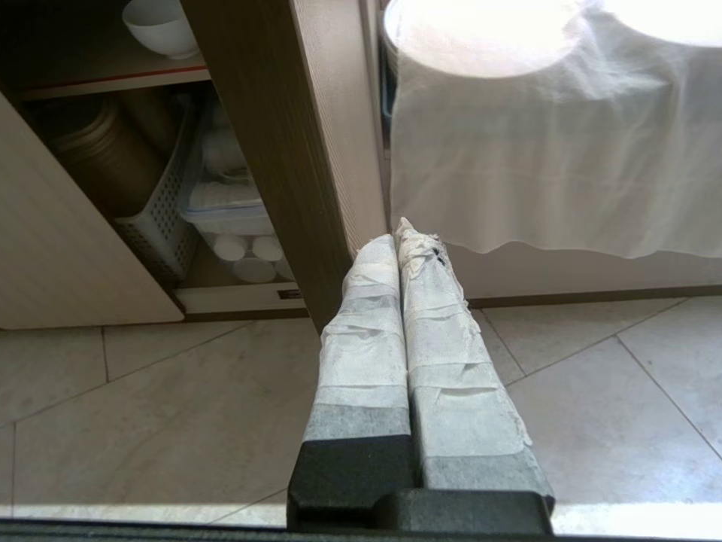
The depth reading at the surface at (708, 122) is 22.7 in.
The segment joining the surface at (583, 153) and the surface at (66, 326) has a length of 40.1 in.
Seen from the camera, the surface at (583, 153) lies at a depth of 24.2 in.
